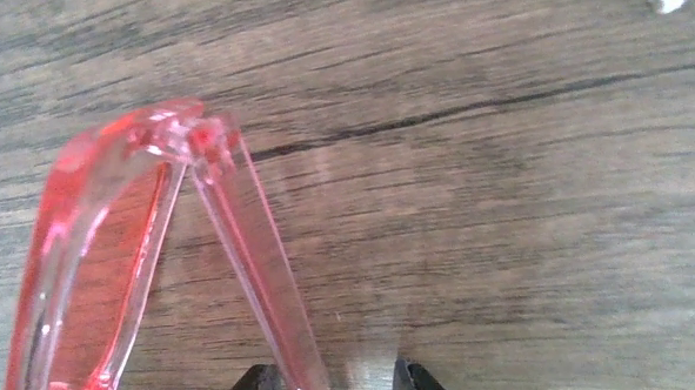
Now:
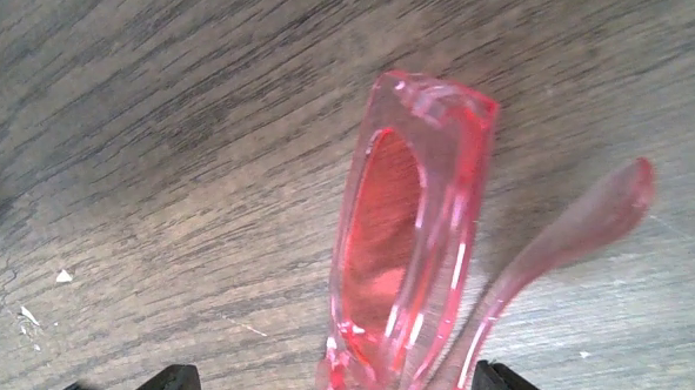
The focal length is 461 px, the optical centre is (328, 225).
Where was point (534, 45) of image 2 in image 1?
[329, 274]
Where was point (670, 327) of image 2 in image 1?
out of view
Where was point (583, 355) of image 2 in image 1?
out of view
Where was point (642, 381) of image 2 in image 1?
out of view
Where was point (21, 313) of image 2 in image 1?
out of view
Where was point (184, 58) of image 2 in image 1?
out of view
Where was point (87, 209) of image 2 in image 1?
out of view
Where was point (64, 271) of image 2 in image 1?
out of view
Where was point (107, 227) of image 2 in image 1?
out of view
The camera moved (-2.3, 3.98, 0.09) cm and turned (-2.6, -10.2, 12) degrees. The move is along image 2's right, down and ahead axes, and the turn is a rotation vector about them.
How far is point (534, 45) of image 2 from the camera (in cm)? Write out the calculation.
Same point in image 1: (329, 274)
Lens distortion: small
Without the rotation = (329, 274) rotated by (2.6, 10.2, -12) degrees = (419, 244)
Disparity in y = 244 - 45 = 199 px
Pixels from centre = 244 - 225 = 19 px
Depth = (focal length × move down - pixels from centre × move ahead) / disparity = (461 × 3.98 - 19 × 0.09) / 199 = (1834.78 - 1.71) / 199 = 1833.07 / 199 = 9.2 cm
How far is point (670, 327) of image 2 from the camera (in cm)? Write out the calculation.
Same point in image 1: out of view, so can't triangulate
Depth by eye ≈ 10.5 cm
